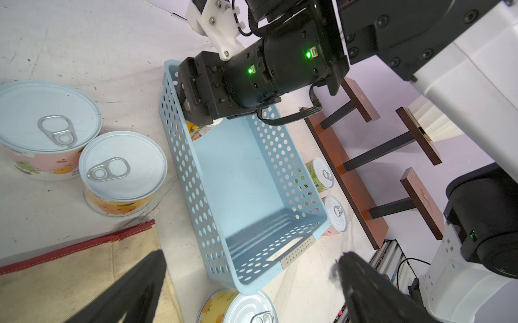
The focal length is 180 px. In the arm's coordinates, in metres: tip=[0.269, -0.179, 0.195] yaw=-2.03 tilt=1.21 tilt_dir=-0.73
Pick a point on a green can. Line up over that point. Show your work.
Green can: pixel (320, 174)
Going straight down, the gripper lands at: (165, 287)
Offset right in the image ≈ 0.264 m
Offset up in the image ≈ 0.210 m
Image right, in the arm's axes = (cos(yaw), sin(yaw)) = (cos(-2.03), sin(-2.03)) = (-0.443, -0.896)
Image up, in the arm's axes = (-sin(yaw), cos(yaw)) = (0.896, -0.443)
Move = offset right × image right + offset up × image up = 0.264 × (-0.443, -0.896) + 0.210 × (0.896, -0.443) = (0.071, -0.330) m
New position = tip + move = (0.269, -0.179) + (0.071, -0.330) = (0.340, -0.509) m
Distance to move = √(0.071² + (-0.330)²) = 0.338 m
Lined up before moving (within 0.02 m)? 0.338 ≥ 0.02, so no
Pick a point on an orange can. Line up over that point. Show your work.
Orange can: pixel (122, 167)
Going straight down, the gripper lands at: (165, 287)
Offset right in the image ≈ -0.084 m
Offset up in the image ≈ 0.090 m
Image right, in the arm's axes = (cos(yaw), sin(yaw)) = (cos(-2.03), sin(-2.03)) = (-0.443, -0.896)
Image up, in the arm's axes = (-sin(yaw), cos(yaw)) = (0.896, -0.443)
Move = offset right × image right + offset up × image up = -0.084 × (-0.443, -0.896) + 0.090 × (0.896, -0.443) = (0.118, 0.035) m
New position = tip + move = (0.269, -0.179) + (0.118, 0.035) = (0.387, -0.144) m
Distance to move = √(0.118² + 0.035²) = 0.123 m
Lined up before moving (within 0.02 m)? 0.123 ≥ 0.02, so no
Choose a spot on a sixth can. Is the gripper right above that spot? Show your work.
Sixth can: pixel (336, 214)
Going straight down, the gripper lands at: (165, 287)
Offset right in the image ≈ 0.296 m
Offset up in the image ≈ 0.130 m
Image right, in the arm's axes = (cos(yaw), sin(yaw)) = (cos(-2.03), sin(-2.03)) = (-0.443, -0.896)
Image up, in the arm's axes = (-sin(yaw), cos(yaw)) = (0.896, -0.443)
Move = offset right × image right + offset up × image up = 0.296 × (-0.443, -0.896) + 0.130 × (0.896, -0.443) = (-0.015, -0.323) m
New position = tip + move = (0.269, -0.179) + (-0.015, -0.323) = (0.254, -0.502) m
Distance to move = √((-0.015)² + (-0.323)²) = 0.323 m
Lined up (within 0.02 m)? 0.323 ≥ 0.02, so no
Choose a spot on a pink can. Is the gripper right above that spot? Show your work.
Pink can: pixel (48, 131)
Going straight down, the gripper lands at: (165, 287)
Offset right in the image ≈ -0.146 m
Offset up in the image ≈ 0.099 m
Image right, in the arm's axes = (cos(yaw), sin(yaw)) = (cos(-2.03), sin(-2.03)) = (-0.443, -0.896)
Image up, in the arm's axes = (-sin(yaw), cos(yaw)) = (0.896, -0.443)
Move = offset right × image right + offset up × image up = -0.146 × (-0.443, -0.896) + 0.099 × (0.896, -0.443) = (0.153, 0.087) m
New position = tip + move = (0.269, -0.179) + (0.153, 0.087) = (0.422, -0.092) m
Distance to move = √(0.153² + 0.087²) = 0.176 m
Lined up (within 0.02 m)? 0.176 ≥ 0.02, so no
